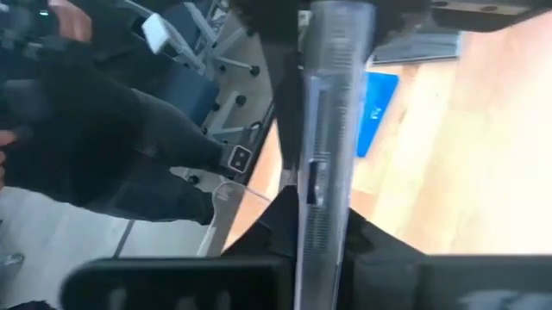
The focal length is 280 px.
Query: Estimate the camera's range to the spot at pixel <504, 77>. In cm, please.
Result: Approx. 35.1 centimetres
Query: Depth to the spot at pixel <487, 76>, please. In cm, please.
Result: Approx. 36.3 centimetres
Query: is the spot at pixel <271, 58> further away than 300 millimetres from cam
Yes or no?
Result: No
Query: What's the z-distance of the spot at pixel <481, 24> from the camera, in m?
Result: Approx. 0.135 metres
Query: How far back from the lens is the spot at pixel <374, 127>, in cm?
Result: Approx. 42.1 centimetres
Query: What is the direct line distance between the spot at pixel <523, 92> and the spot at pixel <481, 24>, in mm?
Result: Approx. 284 millimetres
